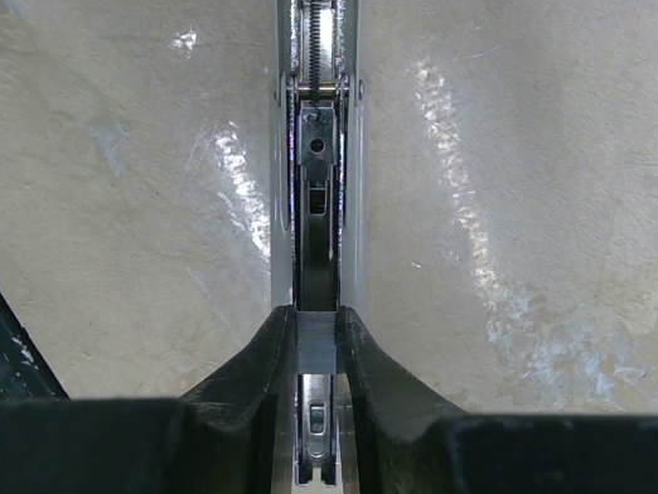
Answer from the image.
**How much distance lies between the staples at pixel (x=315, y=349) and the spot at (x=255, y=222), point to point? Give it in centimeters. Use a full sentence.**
The segment joining the staples at pixel (x=315, y=349) and the spot at (x=255, y=222) has a length of 5.3 cm.

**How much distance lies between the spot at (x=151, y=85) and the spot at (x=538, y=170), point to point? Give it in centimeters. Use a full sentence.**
The segment joining the spot at (x=151, y=85) and the spot at (x=538, y=170) has a length of 13.5 cm.

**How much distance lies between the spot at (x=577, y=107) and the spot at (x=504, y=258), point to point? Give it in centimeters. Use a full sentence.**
The segment joining the spot at (x=577, y=107) and the spot at (x=504, y=258) has a length of 5.6 cm.

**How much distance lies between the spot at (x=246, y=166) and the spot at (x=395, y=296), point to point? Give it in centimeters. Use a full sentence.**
The segment joining the spot at (x=246, y=166) and the spot at (x=395, y=296) has a length of 7.3 cm.

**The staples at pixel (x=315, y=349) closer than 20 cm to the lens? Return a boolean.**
true

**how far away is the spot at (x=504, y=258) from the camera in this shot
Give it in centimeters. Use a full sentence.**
The camera sees the spot at (x=504, y=258) at a depth of 18.3 cm.

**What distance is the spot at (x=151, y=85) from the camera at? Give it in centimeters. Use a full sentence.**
The spot at (x=151, y=85) appears at a camera distance of 16.6 cm.

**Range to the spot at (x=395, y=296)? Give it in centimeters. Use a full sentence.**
Judging by eye, the spot at (x=395, y=296) is 18.8 cm from the camera.

